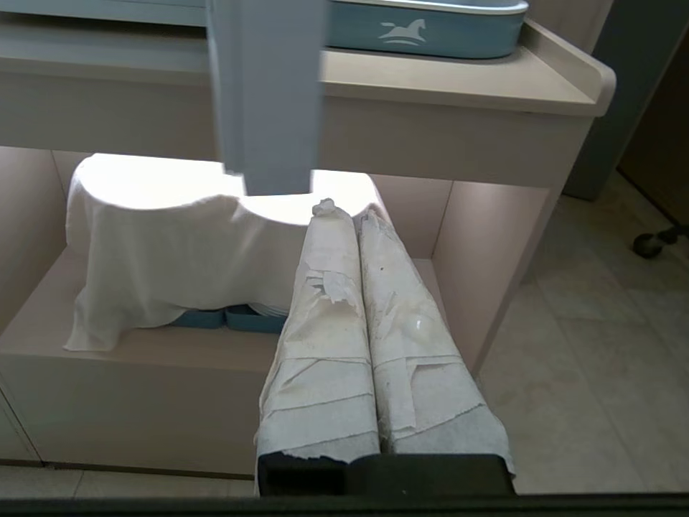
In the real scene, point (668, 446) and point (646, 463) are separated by 0.3 ft, point to point.
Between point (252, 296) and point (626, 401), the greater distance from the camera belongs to point (626, 401).
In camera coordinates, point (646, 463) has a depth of 4.0 ft.
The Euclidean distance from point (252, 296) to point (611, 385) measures 3.7 ft.
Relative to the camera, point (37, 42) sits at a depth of 1.6 ft.
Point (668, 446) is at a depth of 4.1 ft.
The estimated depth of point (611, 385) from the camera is 4.6 ft.
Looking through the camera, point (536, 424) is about 4.1 ft away.
